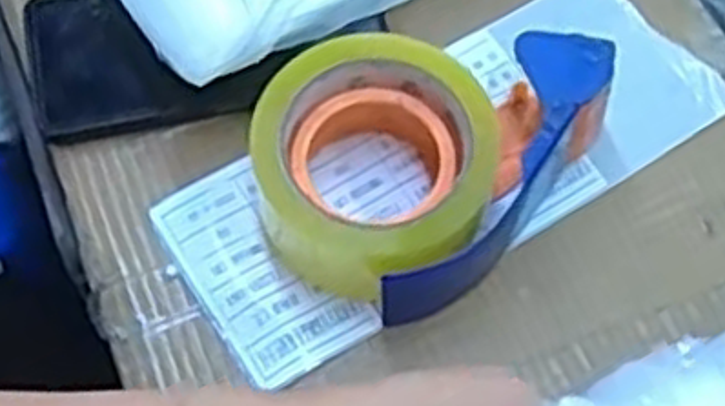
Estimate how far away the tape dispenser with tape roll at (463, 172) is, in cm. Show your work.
Opposite edges: (250, 121), (602, 119)
Actual size ≈ 15.4 cm
Size in pixels = √((602 − 250)² + (121 − 119)²) = 352 px
Focal length ≈ 1170 px
Distance from the camera = focal length × actual size / size in pixels = 1170 × 15.4 / 352 = 51.2 cm
